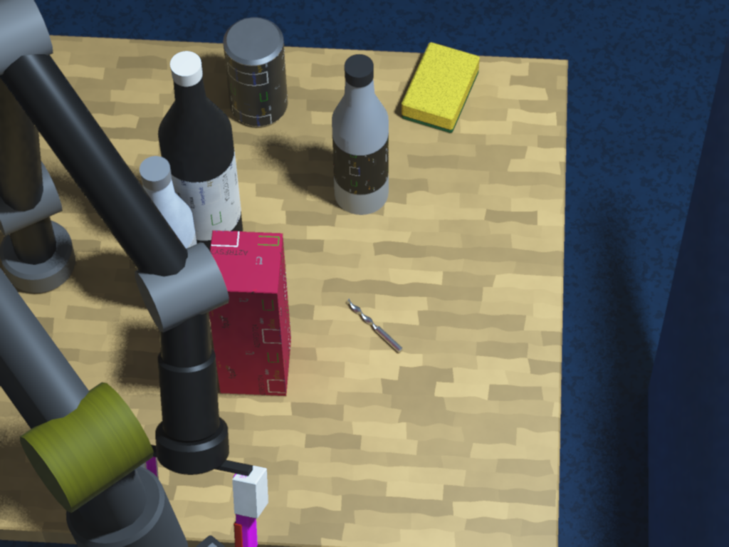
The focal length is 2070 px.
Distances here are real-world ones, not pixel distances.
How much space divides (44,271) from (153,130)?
234mm

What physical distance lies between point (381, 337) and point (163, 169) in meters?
0.32

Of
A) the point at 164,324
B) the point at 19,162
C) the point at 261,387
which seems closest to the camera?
the point at 164,324

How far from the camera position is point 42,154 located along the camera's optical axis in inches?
91.79

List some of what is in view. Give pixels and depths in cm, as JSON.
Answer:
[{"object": "sponge", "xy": [440, 87], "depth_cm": 233.7}]

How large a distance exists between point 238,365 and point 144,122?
376 mm

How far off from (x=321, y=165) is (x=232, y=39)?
17.5 cm

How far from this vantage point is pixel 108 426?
1414mm

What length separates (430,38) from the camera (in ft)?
11.22

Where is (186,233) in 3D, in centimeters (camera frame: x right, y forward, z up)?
(-18.1, 211.0, 4.0)

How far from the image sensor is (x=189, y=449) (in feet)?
6.19

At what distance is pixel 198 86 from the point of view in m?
2.04

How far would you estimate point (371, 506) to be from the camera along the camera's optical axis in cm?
210.0

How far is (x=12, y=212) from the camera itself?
211.4 centimetres

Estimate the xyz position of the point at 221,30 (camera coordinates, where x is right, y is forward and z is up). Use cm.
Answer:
(-23.6, 343.4, 40.3)

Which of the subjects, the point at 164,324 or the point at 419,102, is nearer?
the point at 164,324

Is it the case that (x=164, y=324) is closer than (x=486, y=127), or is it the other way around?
(x=164, y=324)

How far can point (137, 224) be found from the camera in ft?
5.89
